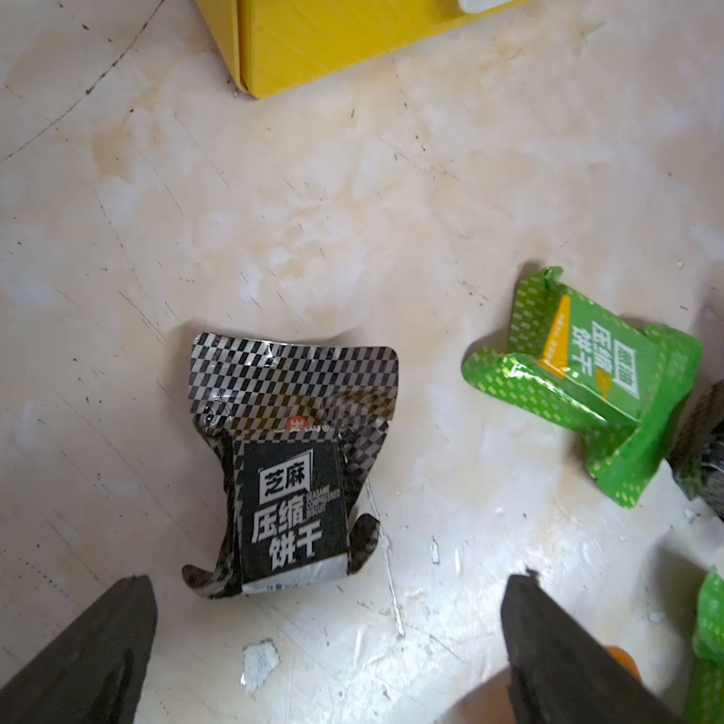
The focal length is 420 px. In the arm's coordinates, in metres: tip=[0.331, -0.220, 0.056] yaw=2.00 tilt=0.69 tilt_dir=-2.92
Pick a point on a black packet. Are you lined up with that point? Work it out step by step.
Black packet: at (285, 471)
Where the gripper would land if lowered vertically: (305, 574)
Error right in the image ≈ -0.006 m
Error up in the image ≈ 0.026 m
Image right, in the arm's axes = (cos(yaw), sin(yaw)) = (cos(2.00), sin(2.00)) = (-0.416, 0.909)
Image up, in the arm's axes = (-sin(yaw), cos(yaw)) = (-0.909, -0.416)
Move = error right · image right + error up · image up = -0.006 · (-0.416, 0.909) + 0.026 · (-0.909, -0.416) = (-0.021, -0.016) m
Goal = tip + move = (0.331, -0.220) + (-0.021, -0.016) = (0.310, -0.236) m
Length of the move = √((-0.021)² + (-0.016)²) = 0.026 m
Lined up (within 0.02 m)? 0.026 ≥ 0.02, so no
